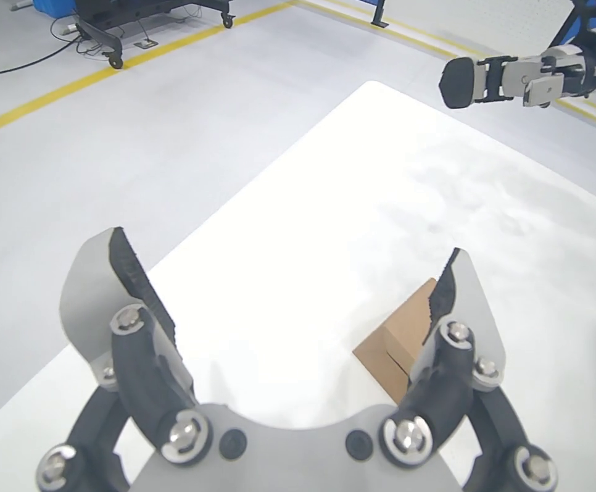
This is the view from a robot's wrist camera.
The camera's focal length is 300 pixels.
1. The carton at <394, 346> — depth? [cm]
25.5 cm
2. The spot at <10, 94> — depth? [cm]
140.4 cm
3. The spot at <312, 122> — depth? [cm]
158.4 cm
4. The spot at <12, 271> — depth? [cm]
90.9 cm
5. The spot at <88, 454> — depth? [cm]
6.9 cm
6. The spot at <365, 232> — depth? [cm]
40.7 cm
